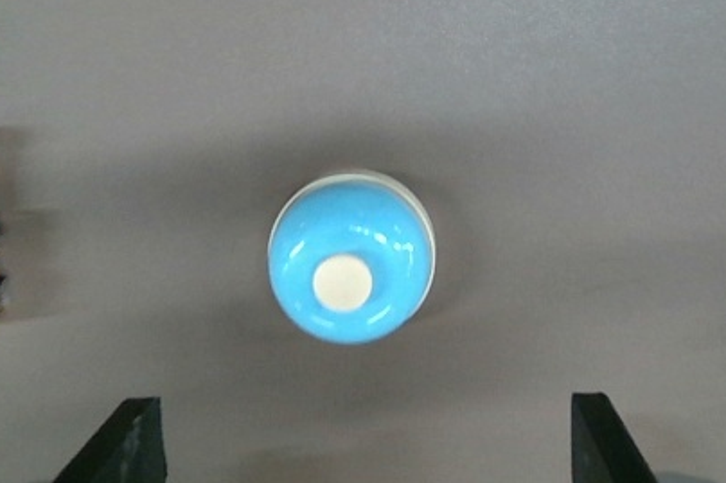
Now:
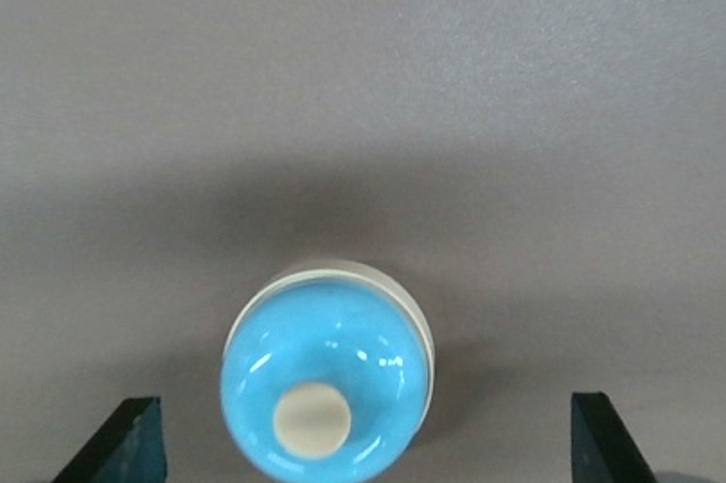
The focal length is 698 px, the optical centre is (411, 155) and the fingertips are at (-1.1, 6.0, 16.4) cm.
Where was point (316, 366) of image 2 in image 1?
[345, 243]
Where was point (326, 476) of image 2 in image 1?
[350, 332]
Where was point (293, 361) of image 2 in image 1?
[327, 240]
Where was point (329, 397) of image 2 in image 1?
[355, 265]
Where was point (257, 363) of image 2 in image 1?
[298, 246]
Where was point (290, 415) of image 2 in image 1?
[325, 277]
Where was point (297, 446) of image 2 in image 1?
[329, 301]
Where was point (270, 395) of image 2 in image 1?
[309, 266]
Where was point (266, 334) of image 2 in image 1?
[304, 223]
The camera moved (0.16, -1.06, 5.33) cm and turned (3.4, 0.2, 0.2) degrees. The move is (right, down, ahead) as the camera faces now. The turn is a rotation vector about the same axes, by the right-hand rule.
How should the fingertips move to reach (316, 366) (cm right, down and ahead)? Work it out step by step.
Match in image 1: (345, 243)
Lens distortion: small
Corrected for the turn = (345, 243) rotated by (-3.4, -0.2, -0.2) degrees = (342, 286)
Shift in y = 286 - 366 = -80 px
Pixels from centre = 286 - 155 = 131 px
Depth = (focal length · move down - pixels from centre · move ahead) / shift = (698 · (-1.06) - 131 · 5.33) / (-80) = (-739.88 - 698.23) / (-80) = -1438.11 / (-80) = 18.0 cm
Right of the camera = (x - centre x) · depth / focal length = (316 - 411) · 18.0 / 698 = -2.4 cm
Down from the camera = (y - centre y) · depth / focal length = (366 - 155) · 18.0 / 698 = 5.4 cm
From the fingertips = (right, down, depth) - fingertips = (-2.4, 5.4, 18.0) - (-1.1, 6.0, 16.4) = (-1.3, -0.6, 1.6) cm
If I closed now, would that point be between the fingertips? no
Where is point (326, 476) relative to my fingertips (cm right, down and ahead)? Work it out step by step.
Match in image 1: (350, 332)
Lens distortion: small
Corrected for the turn = (350, 332) rotated by (-3.4, -0.2, -0.2) degrees = (347, 377)
Shift in y = 377 - 476 = -99 px
Pixels from centre = 377 - 155 = 222 px
Depth = (focal length · move down - pixels from centre · move ahead) / shift = (698 · (-1.06) - 222 · 5.33) / (-99) = (-739.88 - 1183.26) / (-99) = -1923.14 / (-99) = 19.4 cm
Right of the camera = (x - centre x) · depth / focal length = (326 - 411) · 19.4 / 698 = -2.4 cm
Down from the camera = (y - centre y) · depth / focal length = (476 - 155) · 19.4 / 698 = 8.9 cm
From the fingertips = (right, down, depth) - fingertips = (-2.4, 8.9, 19.4) - (-1.1, 6.0, 16.4) = (-1.3, 2.9, 3.0) cm
If I closed now, would that point be between the fingertips? no
